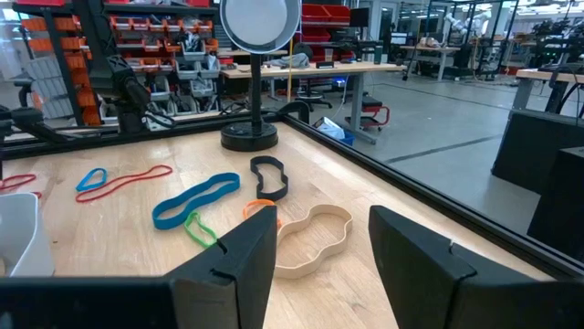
* **Own-frame vertical gripper shift toward the desk lamp at column 260, row 22:** Up.
* **lateral correction for the desk lamp at column 260, row 22:** Left: 6.3 cm.
* **forward reach from the gripper tips to the desk lamp at column 260, row 22:** 41.5 cm.
